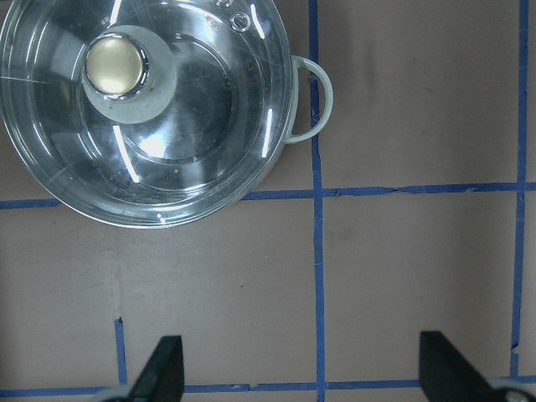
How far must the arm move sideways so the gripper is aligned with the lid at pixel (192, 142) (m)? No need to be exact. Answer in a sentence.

Measured left/right from the fingertips, the lid at pixel (192, 142) sits 0.09 m left.

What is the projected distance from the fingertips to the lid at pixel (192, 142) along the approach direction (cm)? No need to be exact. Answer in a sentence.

Depth-wise, along the approach, the lid at pixel (192, 142) lies in front of the fingers by 25 cm.

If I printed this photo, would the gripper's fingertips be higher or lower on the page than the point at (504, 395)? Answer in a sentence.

In the photo, the gripper's fingertips appear higher than the point at (504, 395).

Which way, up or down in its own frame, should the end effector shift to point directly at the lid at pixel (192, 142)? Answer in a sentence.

For pointing at the lid at pixel (192, 142), the required vertical shift in the end effector's frame is up.

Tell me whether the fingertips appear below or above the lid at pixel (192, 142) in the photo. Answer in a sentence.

The fingertips appear below the lid at pixel (192, 142) in the photo.

